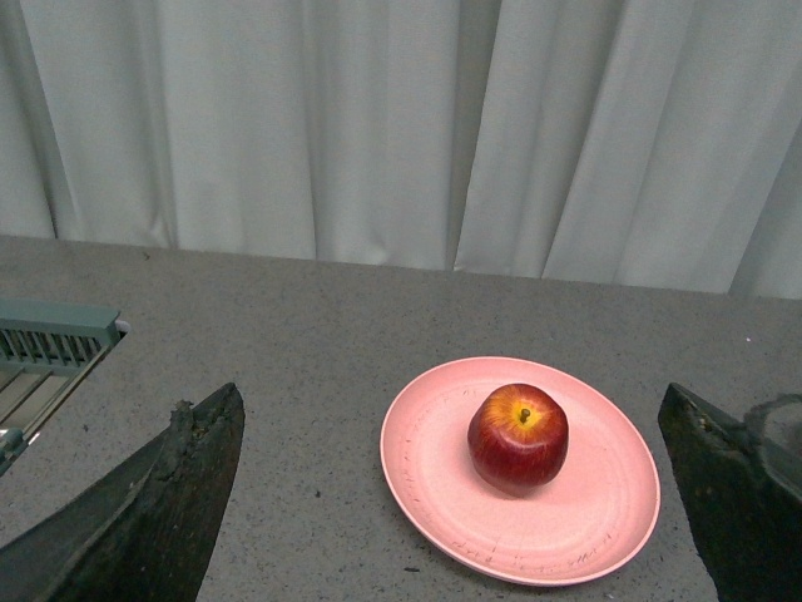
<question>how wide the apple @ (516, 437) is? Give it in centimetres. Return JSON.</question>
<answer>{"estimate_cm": 7.4}</answer>
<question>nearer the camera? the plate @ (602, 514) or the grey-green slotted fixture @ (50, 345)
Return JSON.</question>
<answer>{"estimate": "plate"}</answer>
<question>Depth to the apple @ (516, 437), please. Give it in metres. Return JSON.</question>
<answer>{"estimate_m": 0.372}</answer>
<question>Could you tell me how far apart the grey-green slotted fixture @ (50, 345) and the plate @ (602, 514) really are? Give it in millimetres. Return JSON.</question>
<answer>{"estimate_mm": 635}</answer>
